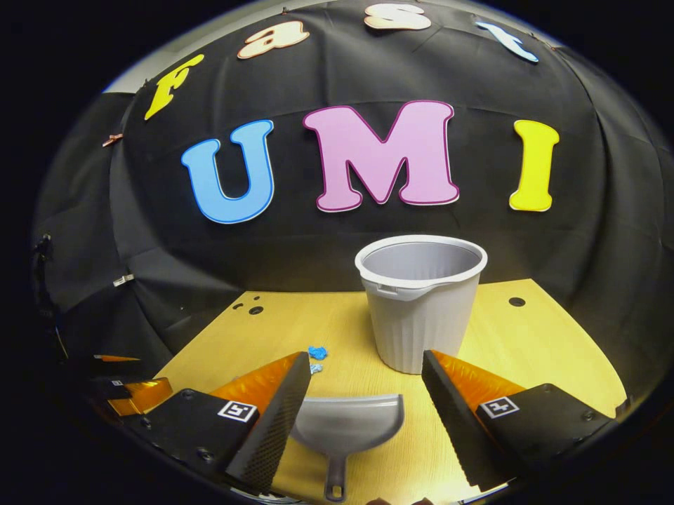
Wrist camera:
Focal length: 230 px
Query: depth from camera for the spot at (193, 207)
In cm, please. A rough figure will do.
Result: 57 cm
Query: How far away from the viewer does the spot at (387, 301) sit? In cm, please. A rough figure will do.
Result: 29 cm
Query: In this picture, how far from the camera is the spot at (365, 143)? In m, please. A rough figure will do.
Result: 0.42 m
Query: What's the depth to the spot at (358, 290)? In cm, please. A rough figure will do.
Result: 65 cm
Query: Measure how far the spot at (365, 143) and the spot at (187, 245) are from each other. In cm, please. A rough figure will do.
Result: 65 cm
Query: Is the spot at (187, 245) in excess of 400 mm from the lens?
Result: Yes
